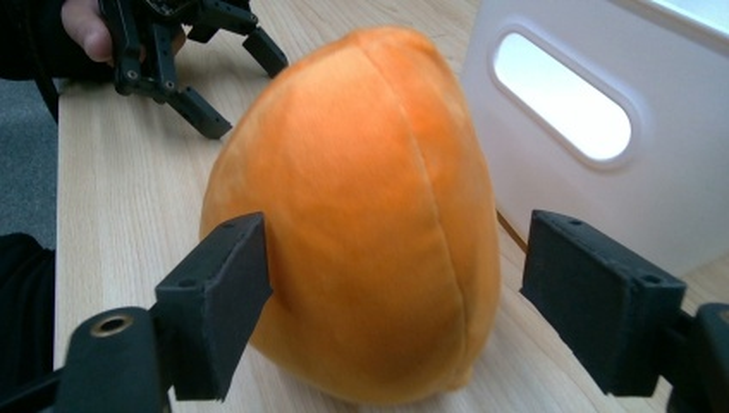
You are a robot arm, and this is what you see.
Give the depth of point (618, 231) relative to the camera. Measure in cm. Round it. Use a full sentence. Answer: The distance from the camera to point (618, 231) is 18 centimetres.
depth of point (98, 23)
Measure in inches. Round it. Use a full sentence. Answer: The distance from the camera to point (98, 23) is 10 inches.
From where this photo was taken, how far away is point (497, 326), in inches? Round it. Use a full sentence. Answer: From the lens, point (497, 326) is about 8 inches away.
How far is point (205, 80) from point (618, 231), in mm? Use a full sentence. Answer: Measured point to point, point (205, 80) and point (618, 231) are 334 millimetres apart.
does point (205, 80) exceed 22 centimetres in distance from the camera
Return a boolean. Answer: True
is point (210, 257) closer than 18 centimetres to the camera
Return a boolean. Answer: True
